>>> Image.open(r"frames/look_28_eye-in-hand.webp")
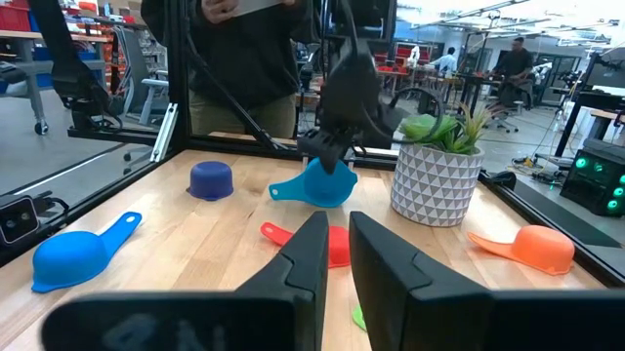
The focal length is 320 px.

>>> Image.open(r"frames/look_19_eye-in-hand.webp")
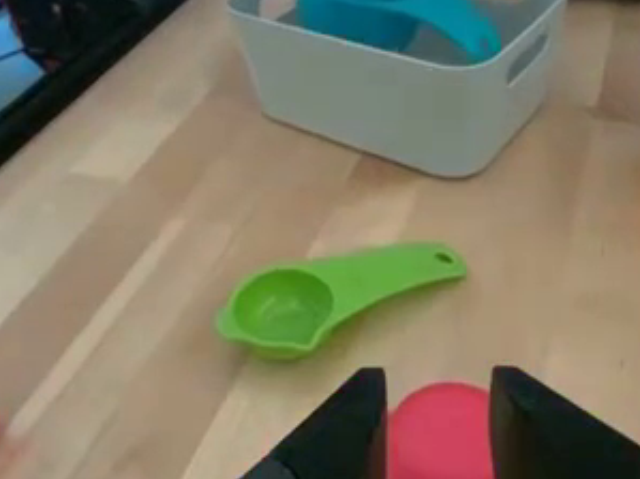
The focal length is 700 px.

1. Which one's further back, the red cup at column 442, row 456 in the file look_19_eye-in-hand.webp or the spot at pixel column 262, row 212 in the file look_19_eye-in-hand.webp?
the spot at pixel column 262, row 212 in the file look_19_eye-in-hand.webp
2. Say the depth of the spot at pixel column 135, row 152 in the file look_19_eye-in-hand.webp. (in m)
0.491 m
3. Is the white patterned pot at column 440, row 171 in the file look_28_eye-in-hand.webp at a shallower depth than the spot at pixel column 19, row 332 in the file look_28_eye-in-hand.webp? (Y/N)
N
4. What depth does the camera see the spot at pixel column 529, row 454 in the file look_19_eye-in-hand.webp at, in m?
0.080 m
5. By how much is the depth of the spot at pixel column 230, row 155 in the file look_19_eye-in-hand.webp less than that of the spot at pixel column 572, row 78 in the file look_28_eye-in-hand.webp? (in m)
3.555 m
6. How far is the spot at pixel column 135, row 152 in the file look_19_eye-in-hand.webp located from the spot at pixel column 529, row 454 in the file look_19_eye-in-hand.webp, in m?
0.446 m
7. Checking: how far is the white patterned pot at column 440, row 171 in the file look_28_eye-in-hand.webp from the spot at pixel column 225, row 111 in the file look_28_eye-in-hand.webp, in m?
0.612 m
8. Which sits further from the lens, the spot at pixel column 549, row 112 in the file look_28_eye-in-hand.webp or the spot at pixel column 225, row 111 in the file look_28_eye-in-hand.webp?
the spot at pixel column 549, row 112 in the file look_28_eye-in-hand.webp
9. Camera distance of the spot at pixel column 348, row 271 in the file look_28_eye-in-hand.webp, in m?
0.386 m
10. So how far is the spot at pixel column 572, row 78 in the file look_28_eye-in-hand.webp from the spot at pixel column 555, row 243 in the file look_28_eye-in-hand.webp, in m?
4.882 m
